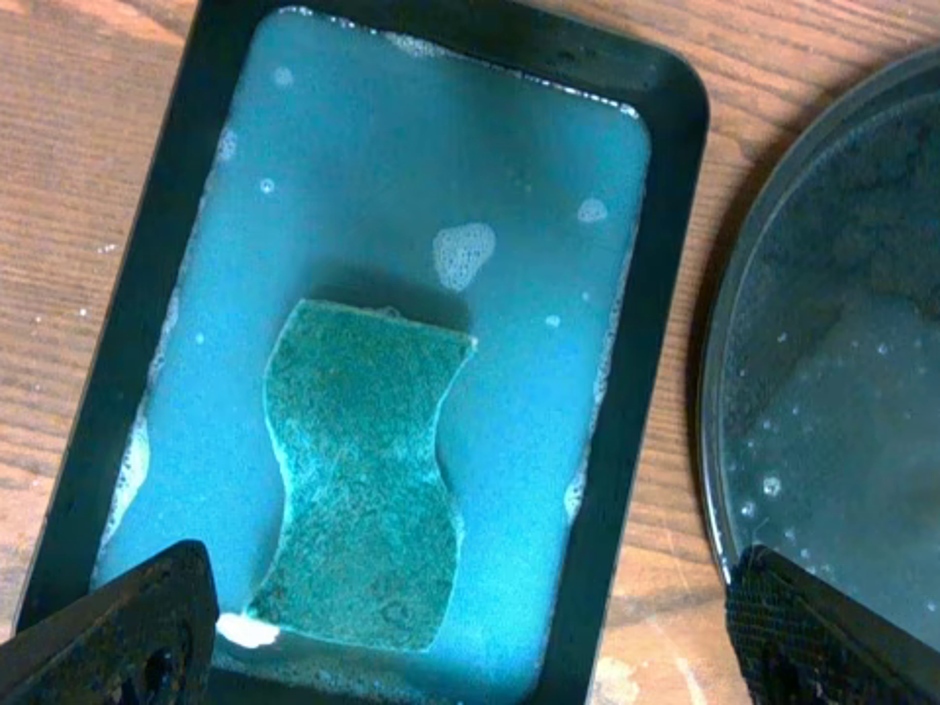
Input: Estimate the left/right move needed to align the gripper with the green sponge seen at (363, 461). [metres] Round it.
Output: 0.04 m to the left
Input: If the end effector travels 0.071 m straight along where it's pointed, does it stop short of the green sponge seen at (363, 461)?
Output: yes
